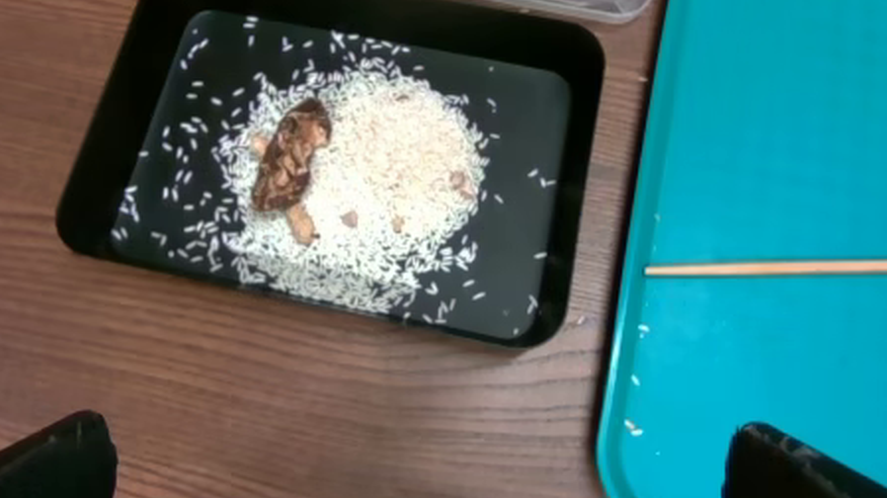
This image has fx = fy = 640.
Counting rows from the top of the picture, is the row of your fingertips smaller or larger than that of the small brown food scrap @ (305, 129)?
larger
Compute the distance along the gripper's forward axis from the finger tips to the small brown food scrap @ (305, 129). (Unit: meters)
around 0.282 meters
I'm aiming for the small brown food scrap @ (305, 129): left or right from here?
left
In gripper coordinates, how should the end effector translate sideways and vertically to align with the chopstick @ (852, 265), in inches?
9.4 inches to the right; 4.1 inches down
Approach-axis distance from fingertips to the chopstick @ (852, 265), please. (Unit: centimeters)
around 23.5 centimeters
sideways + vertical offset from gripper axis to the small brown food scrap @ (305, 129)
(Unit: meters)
0.067 meters to the left; 0.042 meters down
